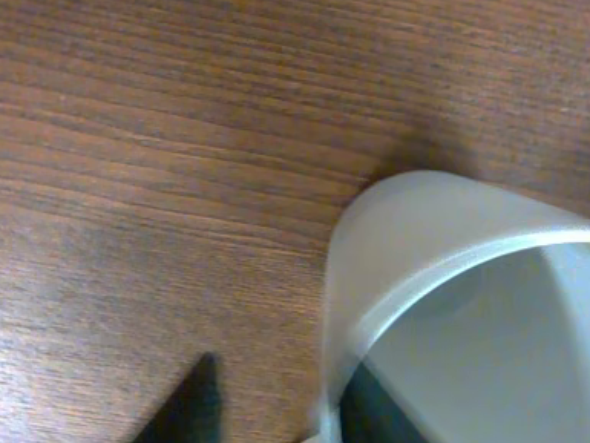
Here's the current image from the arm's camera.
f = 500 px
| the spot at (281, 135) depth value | 15.1 cm |
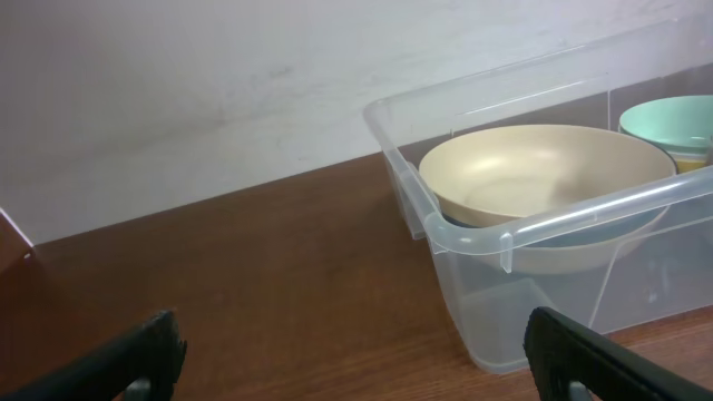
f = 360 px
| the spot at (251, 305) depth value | 36.8 cm |
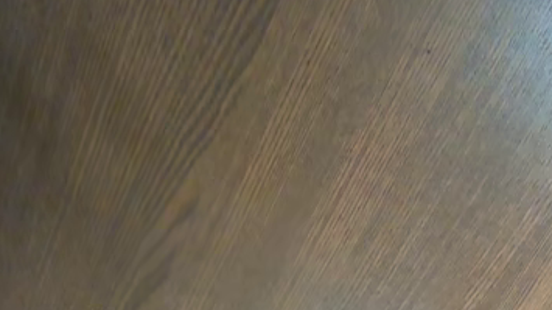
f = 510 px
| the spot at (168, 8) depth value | 27.6 cm |
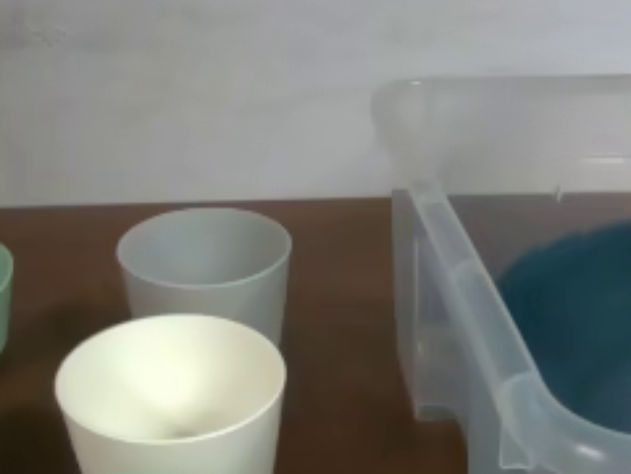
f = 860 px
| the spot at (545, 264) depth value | 40.5 cm |
